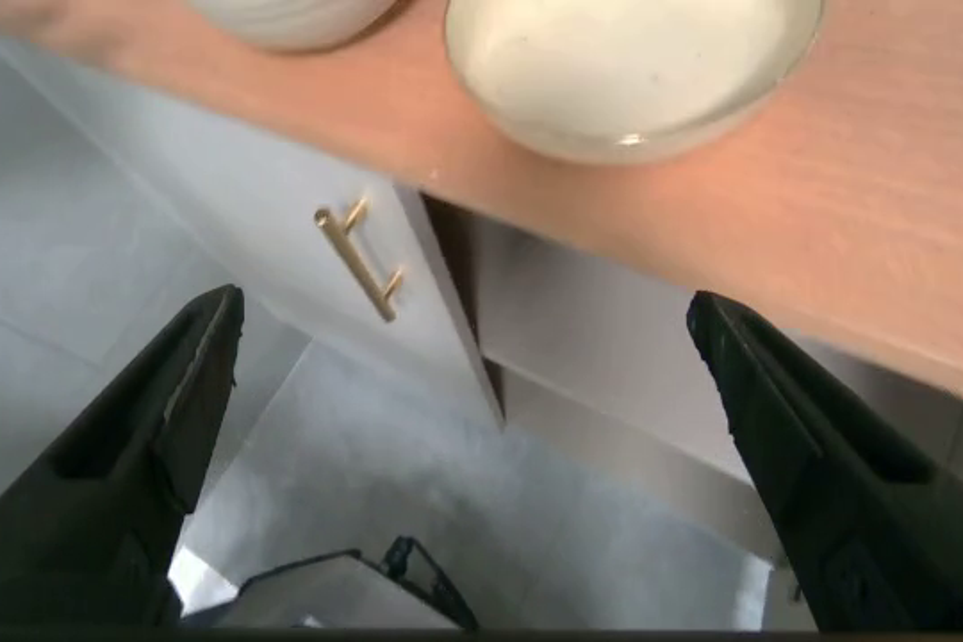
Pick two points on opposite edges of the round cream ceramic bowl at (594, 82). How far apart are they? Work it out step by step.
True span ~ 12.3 cm
Edge pixels: (462, 82), (780, 82)
Apparent span = 780 - 462 = 318 px
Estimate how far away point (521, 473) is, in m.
0.935
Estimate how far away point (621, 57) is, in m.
0.256
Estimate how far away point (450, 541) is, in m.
0.934
